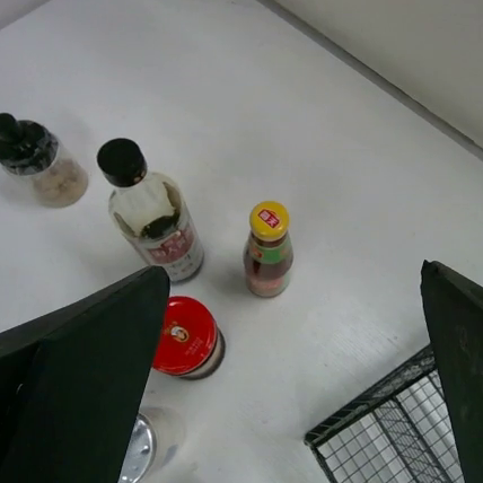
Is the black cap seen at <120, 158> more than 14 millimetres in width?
yep
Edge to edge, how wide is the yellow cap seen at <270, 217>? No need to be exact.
32 millimetres
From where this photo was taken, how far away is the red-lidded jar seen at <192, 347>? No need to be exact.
376 millimetres
